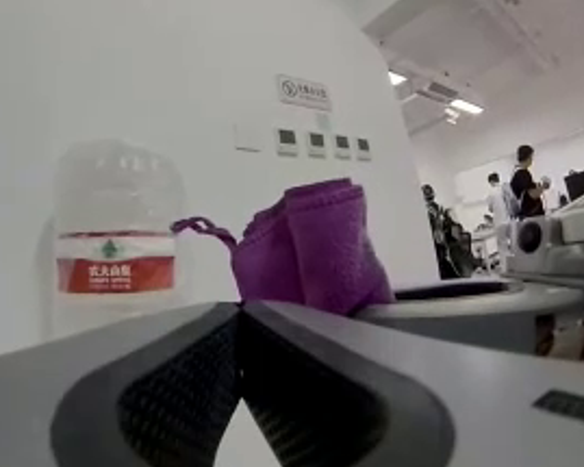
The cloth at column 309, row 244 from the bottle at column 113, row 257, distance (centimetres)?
45.3 cm
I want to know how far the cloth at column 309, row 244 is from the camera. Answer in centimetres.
13.9 cm
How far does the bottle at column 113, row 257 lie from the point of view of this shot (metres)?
0.487 m
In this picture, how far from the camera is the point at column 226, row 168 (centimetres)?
91.0 cm
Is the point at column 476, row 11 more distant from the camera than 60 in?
yes
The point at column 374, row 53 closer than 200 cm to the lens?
yes
